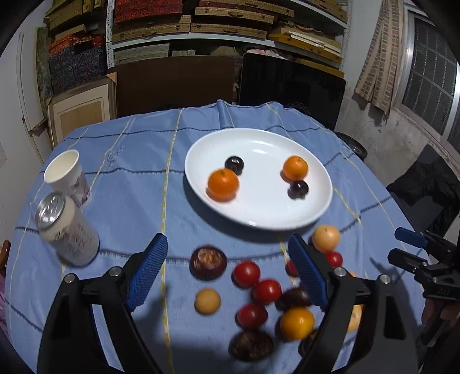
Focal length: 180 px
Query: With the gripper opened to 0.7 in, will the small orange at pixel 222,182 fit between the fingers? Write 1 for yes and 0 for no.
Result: 0
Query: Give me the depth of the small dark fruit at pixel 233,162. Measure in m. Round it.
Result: The estimated depth of the small dark fruit at pixel 233,162 from the camera is 0.29 m.
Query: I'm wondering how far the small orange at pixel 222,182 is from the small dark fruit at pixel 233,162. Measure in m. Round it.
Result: The real-world distance between the small dark fruit at pixel 233,162 and the small orange at pixel 222,182 is approximately 0.06 m.
